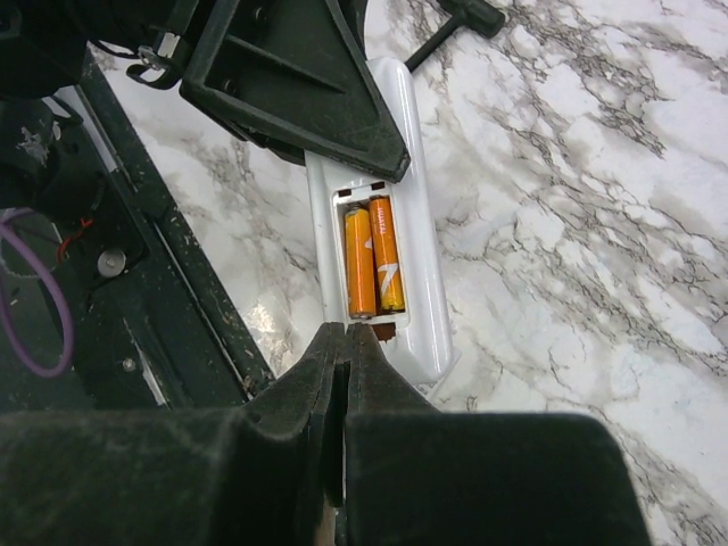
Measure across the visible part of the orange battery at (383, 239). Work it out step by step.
Actual size ≈ 4.4 cm
Opposite edges: (378, 196), (393, 310)
Apparent size = √((393 - 378)² + (310 - 196)²) = 115 px
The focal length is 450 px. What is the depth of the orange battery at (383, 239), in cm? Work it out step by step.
Depth = focal length × actual size / apparent size = 450 × 4.4 / 115 = 17.2 cm
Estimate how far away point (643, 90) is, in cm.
39.2
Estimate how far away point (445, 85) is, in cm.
42.5
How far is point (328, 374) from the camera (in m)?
0.097
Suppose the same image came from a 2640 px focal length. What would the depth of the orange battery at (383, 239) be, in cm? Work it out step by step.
Depth = focal length × actual size / apparent size = 2640 × 4.4 / 115 = 101.0 cm
